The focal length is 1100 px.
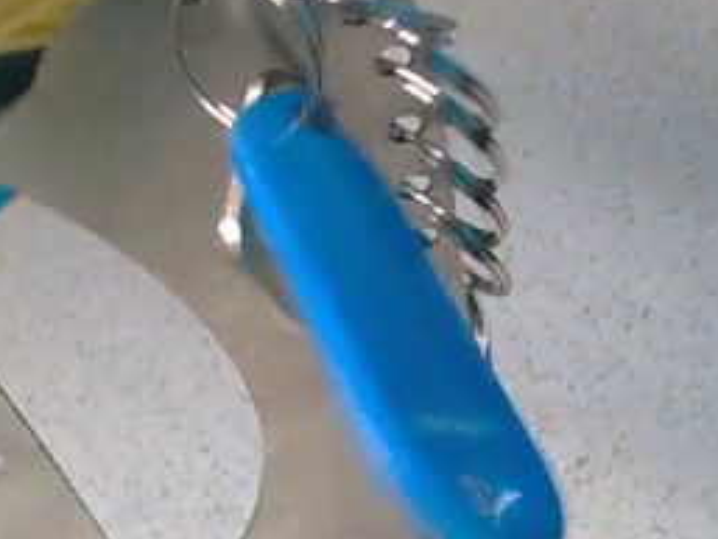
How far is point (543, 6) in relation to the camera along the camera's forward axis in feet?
2.347

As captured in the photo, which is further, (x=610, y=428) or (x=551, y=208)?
(x=551, y=208)

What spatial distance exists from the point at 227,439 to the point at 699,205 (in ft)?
0.839

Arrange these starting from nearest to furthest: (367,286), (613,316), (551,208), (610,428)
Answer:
1. (367,286)
2. (610,428)
3. (613,316)
4. (551,208)

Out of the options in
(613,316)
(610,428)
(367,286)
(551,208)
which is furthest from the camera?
(551,208)

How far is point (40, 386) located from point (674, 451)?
13.23 inches

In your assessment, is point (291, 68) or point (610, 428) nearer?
point (291, 68)

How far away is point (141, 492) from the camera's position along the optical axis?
1.725ft

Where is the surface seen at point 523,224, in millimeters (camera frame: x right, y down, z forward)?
(84, -24, 575)

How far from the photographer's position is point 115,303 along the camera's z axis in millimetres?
633

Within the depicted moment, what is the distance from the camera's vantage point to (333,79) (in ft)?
0.350

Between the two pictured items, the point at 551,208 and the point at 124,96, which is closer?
the point at 124,96

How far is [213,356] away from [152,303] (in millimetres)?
67

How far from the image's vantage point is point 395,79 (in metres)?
0.109

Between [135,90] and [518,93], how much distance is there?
1.857ft

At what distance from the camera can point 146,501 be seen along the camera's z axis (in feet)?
1.706

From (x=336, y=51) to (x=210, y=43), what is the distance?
13 mm

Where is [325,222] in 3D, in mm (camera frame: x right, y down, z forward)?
(-3, -4, 95)

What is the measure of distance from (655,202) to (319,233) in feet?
1.601

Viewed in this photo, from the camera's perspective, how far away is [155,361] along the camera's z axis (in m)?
0.587

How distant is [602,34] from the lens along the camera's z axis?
67.2cm

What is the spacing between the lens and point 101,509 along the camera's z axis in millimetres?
524

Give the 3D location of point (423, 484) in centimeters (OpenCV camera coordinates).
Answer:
(0.5, 1.6, 8.4)
